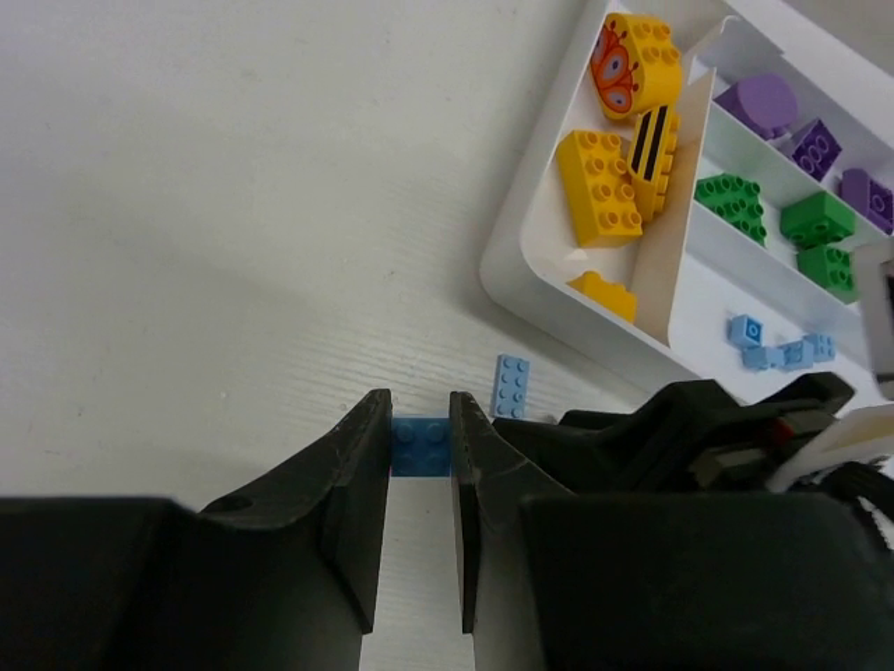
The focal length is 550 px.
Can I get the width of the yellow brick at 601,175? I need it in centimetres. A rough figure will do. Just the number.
4
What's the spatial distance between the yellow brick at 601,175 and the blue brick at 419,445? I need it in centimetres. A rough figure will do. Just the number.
22
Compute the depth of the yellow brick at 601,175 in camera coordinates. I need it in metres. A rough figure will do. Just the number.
0.30
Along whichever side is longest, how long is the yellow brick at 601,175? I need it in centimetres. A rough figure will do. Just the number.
6
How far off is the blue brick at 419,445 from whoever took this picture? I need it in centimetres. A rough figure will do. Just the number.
14
